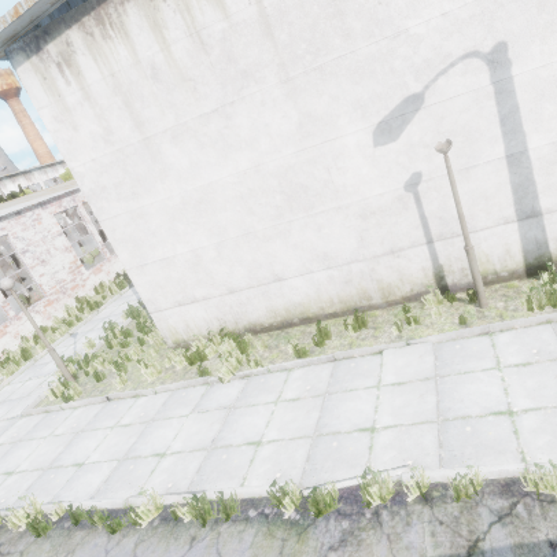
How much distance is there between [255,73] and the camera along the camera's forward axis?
28.1 ft

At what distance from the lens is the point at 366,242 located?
9417 mm

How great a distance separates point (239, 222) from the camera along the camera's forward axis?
1012cm

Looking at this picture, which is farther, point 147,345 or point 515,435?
point 147,345

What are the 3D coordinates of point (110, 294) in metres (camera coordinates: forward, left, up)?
(21.68, 7.84, -0.72)

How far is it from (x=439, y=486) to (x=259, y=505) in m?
2.52

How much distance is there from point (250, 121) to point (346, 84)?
2.09 m

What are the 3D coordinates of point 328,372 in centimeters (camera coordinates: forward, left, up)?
(856, -101, -183)

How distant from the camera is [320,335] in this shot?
9577 millimetres

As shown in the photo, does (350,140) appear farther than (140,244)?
No

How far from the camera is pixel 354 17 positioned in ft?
25.1

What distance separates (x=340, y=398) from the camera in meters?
7.69

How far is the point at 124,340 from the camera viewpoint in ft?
46.5

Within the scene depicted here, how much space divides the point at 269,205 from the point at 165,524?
6.20 m

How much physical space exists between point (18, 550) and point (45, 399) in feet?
19.4

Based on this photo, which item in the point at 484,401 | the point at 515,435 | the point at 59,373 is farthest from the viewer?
the point at 59,373

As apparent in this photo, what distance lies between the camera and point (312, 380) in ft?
28.0

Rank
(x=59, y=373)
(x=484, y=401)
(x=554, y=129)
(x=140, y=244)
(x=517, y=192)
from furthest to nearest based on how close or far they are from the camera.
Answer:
(x=59, y=373)
(x=140, y=244)
(x=517, y=192)
(x=554, y=129)
(x=484, y=401)

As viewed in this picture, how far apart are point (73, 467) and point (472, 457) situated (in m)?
7.65

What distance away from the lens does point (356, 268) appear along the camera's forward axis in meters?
9.76

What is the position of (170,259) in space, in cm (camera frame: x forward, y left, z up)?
(1112, 260, 47)

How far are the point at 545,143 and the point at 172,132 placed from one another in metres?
7.47

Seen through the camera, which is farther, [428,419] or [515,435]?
[428,419]
